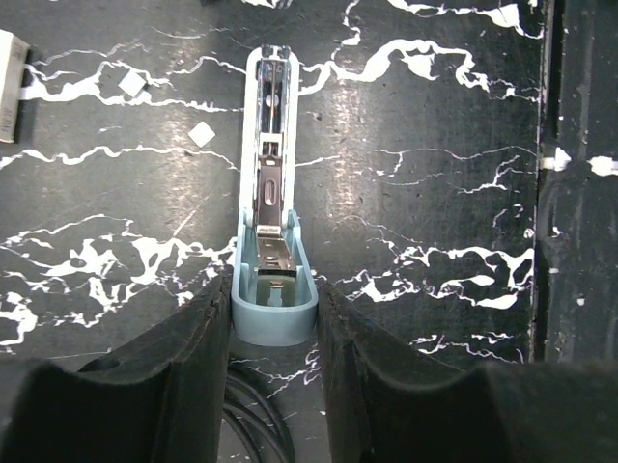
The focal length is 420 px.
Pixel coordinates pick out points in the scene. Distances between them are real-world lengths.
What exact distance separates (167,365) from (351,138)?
206 millimetres

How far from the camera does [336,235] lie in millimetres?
256

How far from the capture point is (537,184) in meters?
0.28

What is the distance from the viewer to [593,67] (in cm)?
27.8

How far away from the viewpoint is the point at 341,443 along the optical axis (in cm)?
9.4

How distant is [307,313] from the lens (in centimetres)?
13.0

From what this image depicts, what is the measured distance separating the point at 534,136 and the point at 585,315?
12.6cm

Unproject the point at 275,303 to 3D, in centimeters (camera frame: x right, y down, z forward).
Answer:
(-1.1, 2.4, 13.7)

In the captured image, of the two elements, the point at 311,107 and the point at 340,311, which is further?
the point at 311,107

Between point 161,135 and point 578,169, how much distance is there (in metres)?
0.27

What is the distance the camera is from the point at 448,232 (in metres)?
0.27

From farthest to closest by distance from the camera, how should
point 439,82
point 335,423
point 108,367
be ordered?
point 439,82
point 335,423
point 108,367

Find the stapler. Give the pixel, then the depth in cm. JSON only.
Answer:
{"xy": [272, 206], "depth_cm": 16.8}

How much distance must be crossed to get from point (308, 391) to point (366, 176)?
5.43 inches

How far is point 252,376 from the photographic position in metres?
0.25

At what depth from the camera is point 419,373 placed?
2.68 inches

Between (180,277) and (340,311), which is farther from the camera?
(180,277)

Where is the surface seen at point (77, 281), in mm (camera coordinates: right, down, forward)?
(-134, 29, 232)
